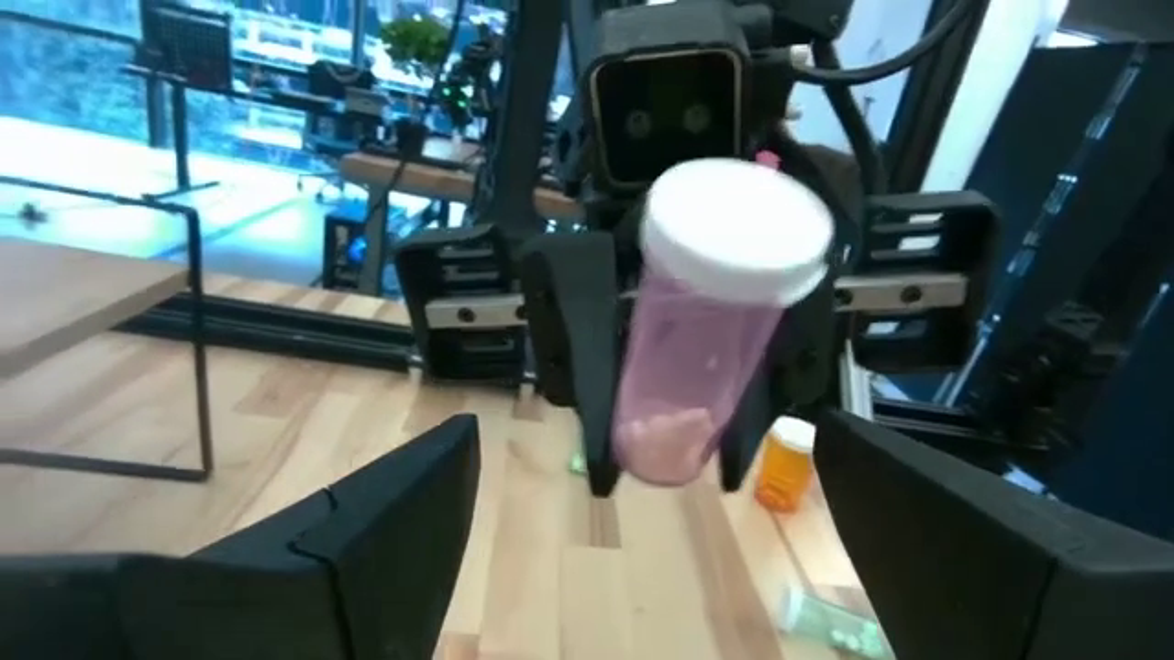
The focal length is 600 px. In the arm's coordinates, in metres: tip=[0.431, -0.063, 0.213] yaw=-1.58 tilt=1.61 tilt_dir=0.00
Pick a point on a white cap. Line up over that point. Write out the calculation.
White cap: pixel (734, 231)
Going straight down, the gripper lands at: (648, 438)
Error right in the picture ≈ 0.003 m
Error up in the picture ≈ -0.010 m (as if seen from straight overhead; perspective puts the point's pixel above the landing spot)
Picture right, in the arm's axes = (cos(yaw), sin(yaw)) = (cos(-1.58), sin(-1.58)) = (-0.009, -1.000)
Picture up, in the arm's axes = (-sin(yaw), cos(yaw)) = (1.000, -0.009)
Move = error right × picture right + error up × picture up = 0.003 × (-0.009, -1.000) + (-0.010) × (1.000, -0.009) = (-0.010, -0.003) m
Goal = tip + move = (0.431, -0.063) + (-0.010, -0.003) = (0.421, -0.066) m
Length of the move = √((-0.010)² + (-0.003)²) = 0.010 m
Lined up already (within 0.02 m)? 0.010 < 0.02, so yes
